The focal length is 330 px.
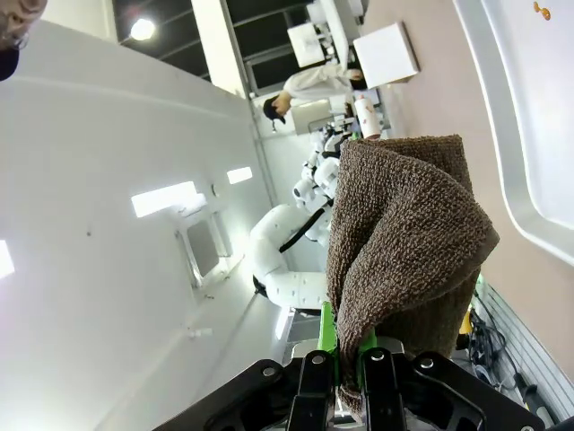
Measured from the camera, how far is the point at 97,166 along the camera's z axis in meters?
2.173

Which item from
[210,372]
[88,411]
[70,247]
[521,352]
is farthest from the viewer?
[210,372]

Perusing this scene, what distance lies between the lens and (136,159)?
2.653m

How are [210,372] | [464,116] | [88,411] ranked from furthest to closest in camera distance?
1. [210,372]
2. [88,411]
3. [464,116]

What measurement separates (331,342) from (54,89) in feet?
8.411

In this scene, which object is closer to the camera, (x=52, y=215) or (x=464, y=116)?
(x=464, y=116)

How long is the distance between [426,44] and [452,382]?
51.6 cm

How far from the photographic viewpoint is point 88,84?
216.0 centimetres

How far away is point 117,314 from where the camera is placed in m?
2.046

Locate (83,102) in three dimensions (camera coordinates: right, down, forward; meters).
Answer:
(-1.541, -0.951, 2.100)

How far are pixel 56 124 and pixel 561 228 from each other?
2.519 metres

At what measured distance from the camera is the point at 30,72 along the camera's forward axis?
1571 mm

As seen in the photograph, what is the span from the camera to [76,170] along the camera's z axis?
196.5cm

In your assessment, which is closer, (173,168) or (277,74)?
(173,168)

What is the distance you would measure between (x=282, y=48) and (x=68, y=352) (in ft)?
20.349

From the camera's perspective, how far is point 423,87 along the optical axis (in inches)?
20.60

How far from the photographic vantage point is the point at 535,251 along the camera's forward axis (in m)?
0.270

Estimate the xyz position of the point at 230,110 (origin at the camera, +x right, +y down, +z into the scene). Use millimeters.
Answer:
(-855, -1883, 5139)

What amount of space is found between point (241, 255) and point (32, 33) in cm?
348.7

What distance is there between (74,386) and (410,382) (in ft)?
6.902

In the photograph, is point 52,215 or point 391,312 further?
point 52,215

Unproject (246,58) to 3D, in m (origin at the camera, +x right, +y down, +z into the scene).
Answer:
(-0.721, -3.362, 6.026)

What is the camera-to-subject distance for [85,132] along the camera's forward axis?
2.101 m
